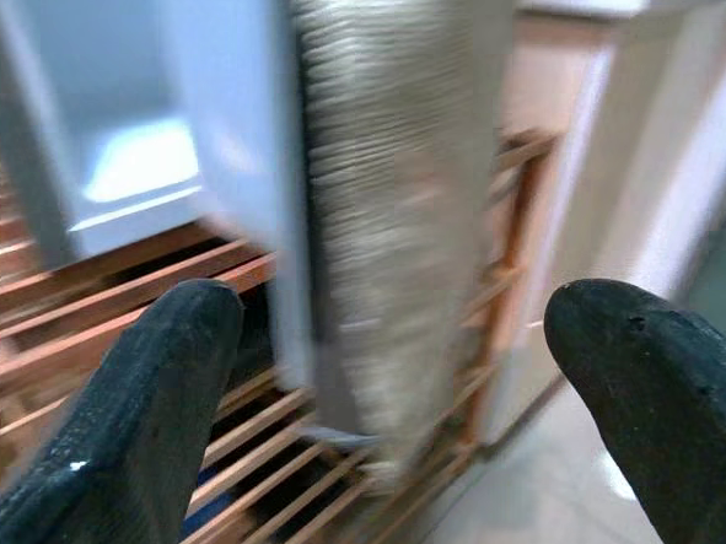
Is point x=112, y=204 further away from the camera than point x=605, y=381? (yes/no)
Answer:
Yes
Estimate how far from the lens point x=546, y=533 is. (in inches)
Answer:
Approx. 32.4 inches
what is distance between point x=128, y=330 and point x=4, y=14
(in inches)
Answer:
Approx. 9.5 inches
